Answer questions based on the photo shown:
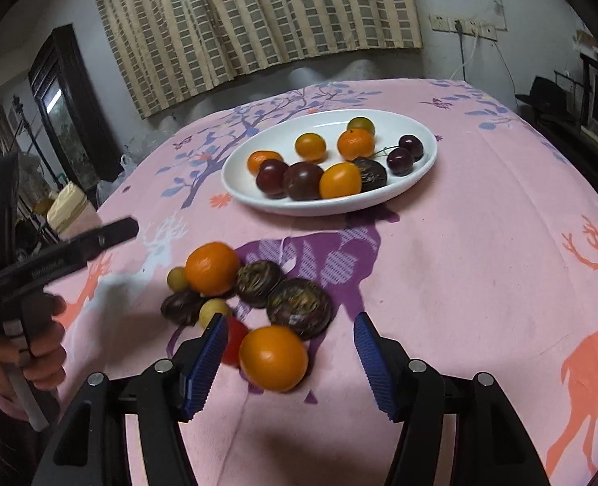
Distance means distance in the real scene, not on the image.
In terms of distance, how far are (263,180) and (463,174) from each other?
21.3 cm

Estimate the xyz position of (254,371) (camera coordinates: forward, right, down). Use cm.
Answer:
(11.5, -2.3, 6.6)

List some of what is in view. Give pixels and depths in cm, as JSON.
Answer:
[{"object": "plums", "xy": [290, 179], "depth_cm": 21.8}, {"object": "mandarins", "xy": [355, 144], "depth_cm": 25.5}, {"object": "plate", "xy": [424, 169], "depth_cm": 18.9}, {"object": "passion fruits", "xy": [299, 306], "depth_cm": 14.7}]

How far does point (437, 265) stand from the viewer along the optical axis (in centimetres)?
16.0

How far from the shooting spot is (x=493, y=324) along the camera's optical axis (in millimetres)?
115

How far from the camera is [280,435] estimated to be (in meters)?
0.108

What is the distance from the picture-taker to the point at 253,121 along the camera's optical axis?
0.498 m

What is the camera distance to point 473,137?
0.262 m

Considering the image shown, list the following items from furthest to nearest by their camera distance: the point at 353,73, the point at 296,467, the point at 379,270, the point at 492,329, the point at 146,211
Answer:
the point at 353,73
the point at 146,211
the point at 379,270
the point at 492,329
the point at 296,467

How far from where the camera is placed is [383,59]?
0.810 meters

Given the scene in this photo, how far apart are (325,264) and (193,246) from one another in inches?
5.75

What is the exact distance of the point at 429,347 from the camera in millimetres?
123

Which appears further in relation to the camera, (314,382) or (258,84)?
(258,84)

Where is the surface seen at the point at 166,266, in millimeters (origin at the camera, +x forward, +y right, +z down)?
(240, -142, 24)

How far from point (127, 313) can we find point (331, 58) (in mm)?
1132

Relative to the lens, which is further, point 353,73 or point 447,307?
point 353,73

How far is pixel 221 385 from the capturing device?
0.453 ft
